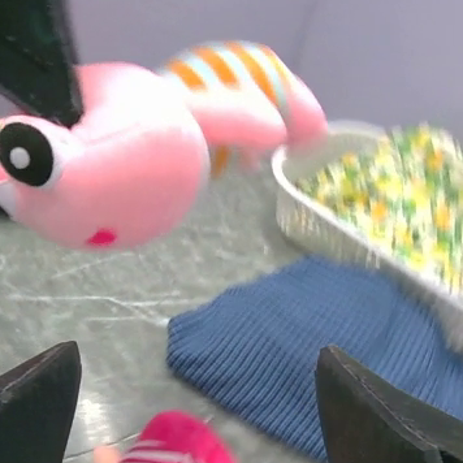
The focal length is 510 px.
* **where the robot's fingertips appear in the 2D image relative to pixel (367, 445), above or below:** above
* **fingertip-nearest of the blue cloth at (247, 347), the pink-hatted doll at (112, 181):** the pink-hatted doll
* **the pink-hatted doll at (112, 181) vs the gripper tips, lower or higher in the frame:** higher
